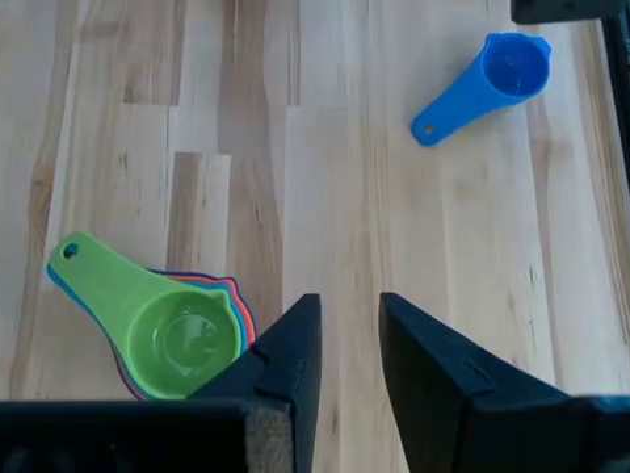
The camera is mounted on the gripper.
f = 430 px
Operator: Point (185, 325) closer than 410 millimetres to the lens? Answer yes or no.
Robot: yes
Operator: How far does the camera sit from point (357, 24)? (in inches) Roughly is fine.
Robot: 15 inches
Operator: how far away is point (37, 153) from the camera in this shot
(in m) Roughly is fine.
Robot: 0.32 metres
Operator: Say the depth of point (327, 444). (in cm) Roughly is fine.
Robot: 31 centimetres
